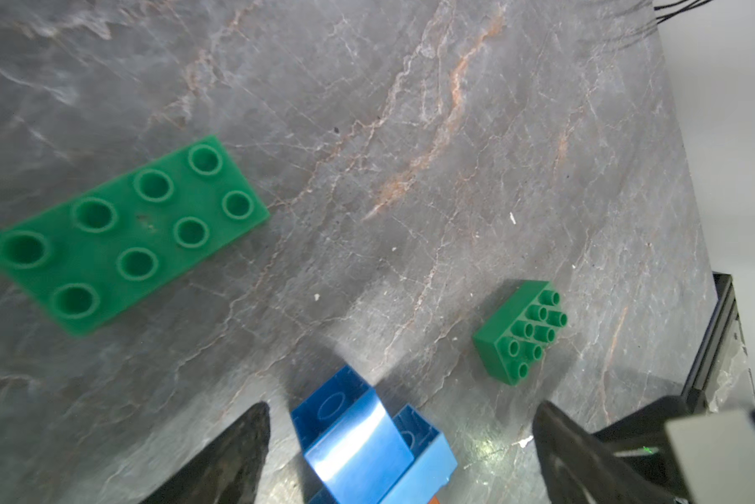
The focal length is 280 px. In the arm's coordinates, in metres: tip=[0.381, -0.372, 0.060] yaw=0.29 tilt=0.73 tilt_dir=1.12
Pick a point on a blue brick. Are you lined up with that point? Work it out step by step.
Blue brick: pixel (356, 452)
Where the gripper would land if lowered vertically: (373, 391)
Gap right in the image ≈ -0.007 m
Gap up in the image ≈ -0.020 m
Image right, in the arm's axes = (cos(yaw), sin(yaw)) = (cos(0.29), sin(0.29)) = (0.958, 0.286)
Image up, in the arm's axes = (-sin(yaw), cos(yaw)) = (-0.286, 0.958)
Move = gap right · image right + gap up · image up = -0.007 · (0.958, 0.286) + (-0.020) · (-0.286, 0.958) = (-0.001, -0.021) m
Goal = tip + move = (0.381, -0.372) + (-0.001, -0.021) = (0.380, -0.393) m
Length of the move = √((-0.001)² + (-0.021)²) = 0.021 m
Lined up (within 0.02 m)? 0.021 ≥ 0.02, so no
